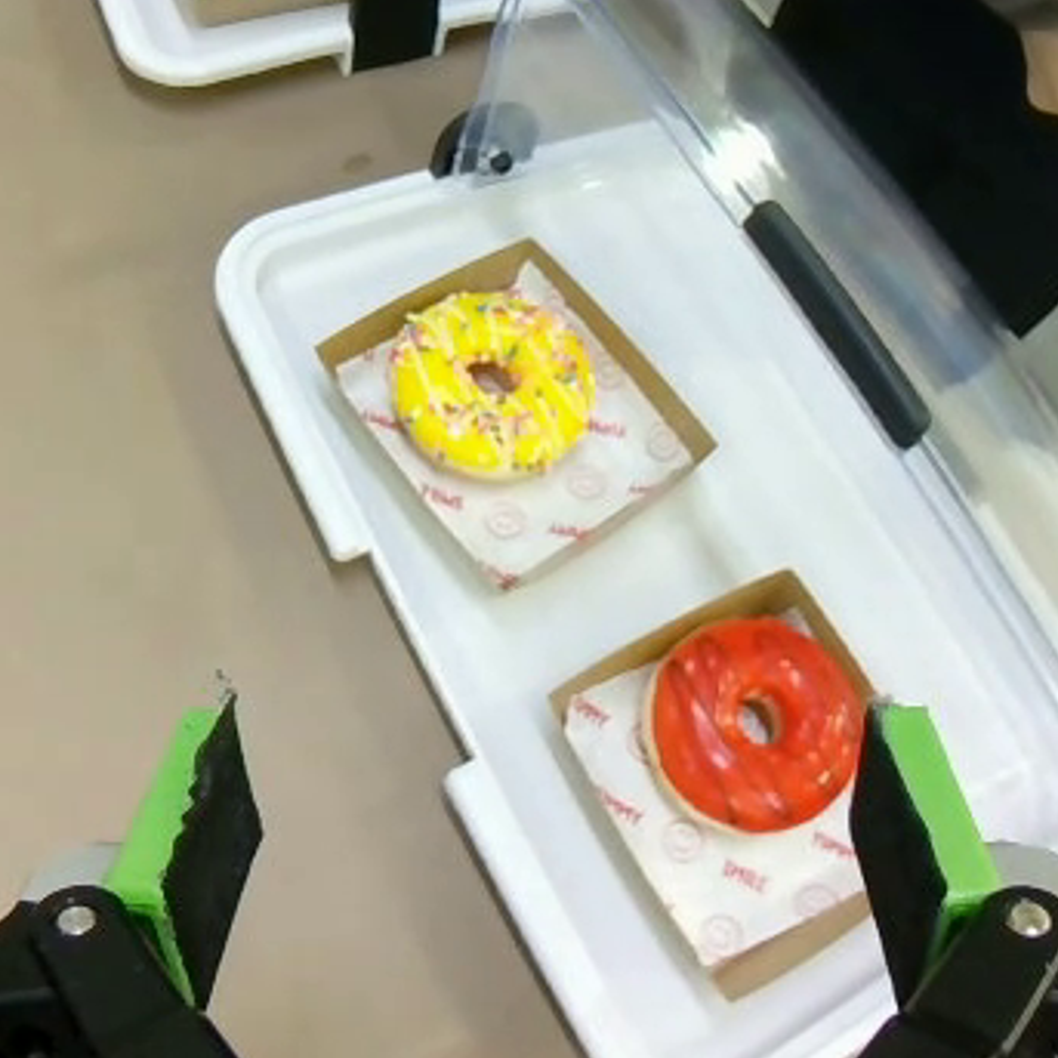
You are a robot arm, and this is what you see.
spatial distance the yellow donut @ (488,368) to the brown card box @ (769,596) (millimeters): 163
the yellow donut @ (488,368) - width (millimeters): 94
the yellow donut @ (488,368) distance to camera (millimeters): 510
